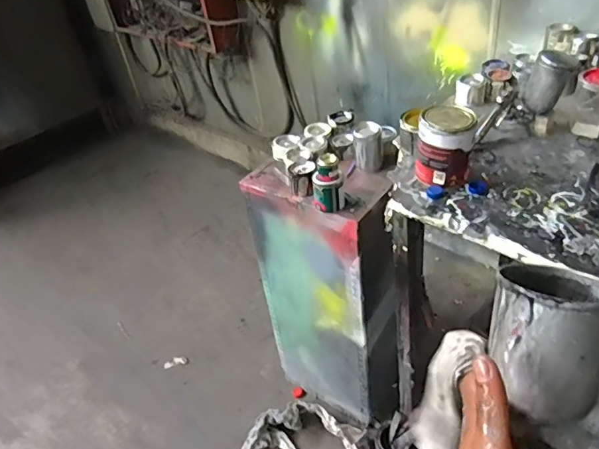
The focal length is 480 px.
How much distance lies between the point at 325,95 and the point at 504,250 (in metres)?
1.477

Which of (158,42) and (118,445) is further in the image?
(158,42)

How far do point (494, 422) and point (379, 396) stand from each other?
133.7 cm

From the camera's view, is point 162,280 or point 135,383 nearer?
point 135,383

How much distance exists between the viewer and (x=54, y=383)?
1.909 metres

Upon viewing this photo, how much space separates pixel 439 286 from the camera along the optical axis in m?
2.050

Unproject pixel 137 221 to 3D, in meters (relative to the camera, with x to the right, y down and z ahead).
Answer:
(-0.869, -0.017, 2.686)

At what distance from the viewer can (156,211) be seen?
8.959 feet

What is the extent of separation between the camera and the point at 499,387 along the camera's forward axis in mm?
281

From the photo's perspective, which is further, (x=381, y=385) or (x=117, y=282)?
(x=117, y=282)

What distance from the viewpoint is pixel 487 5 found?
1.460m

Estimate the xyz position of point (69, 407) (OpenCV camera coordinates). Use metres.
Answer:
(-0.813, 0.648, 1.810)

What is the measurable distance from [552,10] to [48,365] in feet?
7.166

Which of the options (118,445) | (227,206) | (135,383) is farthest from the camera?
(227,206)

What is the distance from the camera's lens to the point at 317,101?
217.8cm

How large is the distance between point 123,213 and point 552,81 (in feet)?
7.655

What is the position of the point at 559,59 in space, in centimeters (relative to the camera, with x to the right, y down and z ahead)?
(55.7, -35.4, 98.6)

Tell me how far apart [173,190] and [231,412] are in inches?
57.76

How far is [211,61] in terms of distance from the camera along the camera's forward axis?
2.447 m

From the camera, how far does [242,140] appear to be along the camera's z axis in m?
2.826

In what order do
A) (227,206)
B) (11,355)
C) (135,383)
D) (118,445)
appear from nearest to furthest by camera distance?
(118,445) < (135,383) < (11,355) < (227,206)

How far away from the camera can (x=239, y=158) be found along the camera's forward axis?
2.947 meters

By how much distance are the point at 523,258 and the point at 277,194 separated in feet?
1.948
